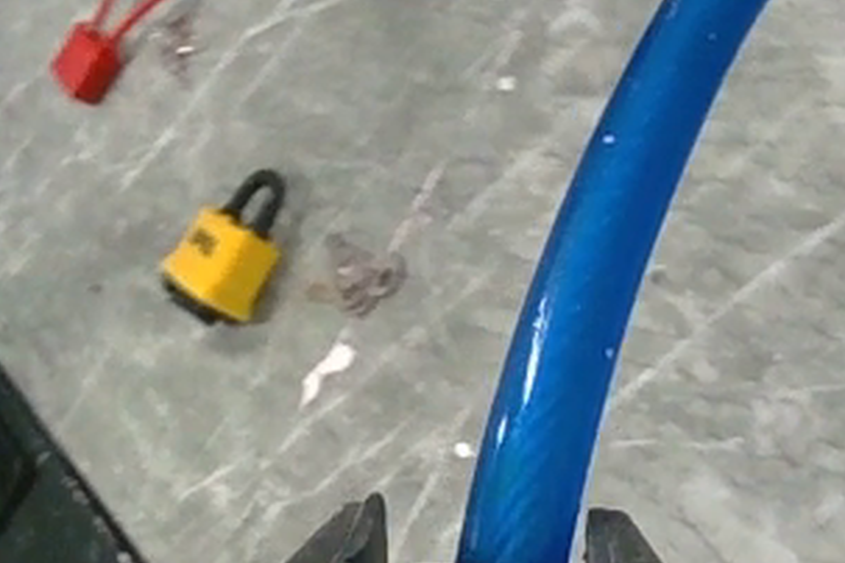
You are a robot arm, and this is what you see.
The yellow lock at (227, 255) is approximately four centimetres in width.
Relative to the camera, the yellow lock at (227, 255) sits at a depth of fifty centimetres.
